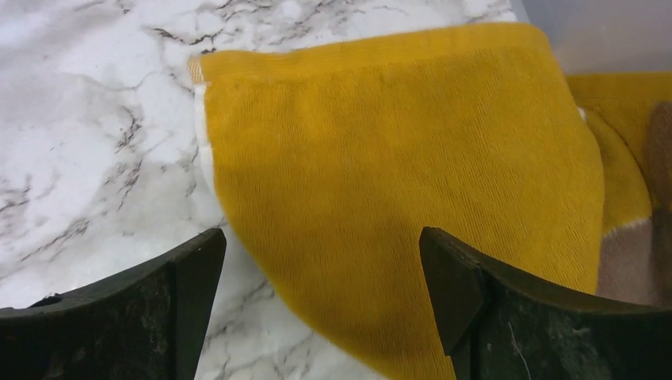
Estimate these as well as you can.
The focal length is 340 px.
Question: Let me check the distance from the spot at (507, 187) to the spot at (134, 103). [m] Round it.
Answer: about 0.18m

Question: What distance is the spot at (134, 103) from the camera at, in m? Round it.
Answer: about 0.16m

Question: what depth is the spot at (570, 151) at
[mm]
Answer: about 180mm

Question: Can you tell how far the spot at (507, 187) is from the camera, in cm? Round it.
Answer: about 17cm

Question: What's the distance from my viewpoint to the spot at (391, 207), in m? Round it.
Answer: about 0.17m

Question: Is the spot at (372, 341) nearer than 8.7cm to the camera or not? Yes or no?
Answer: no

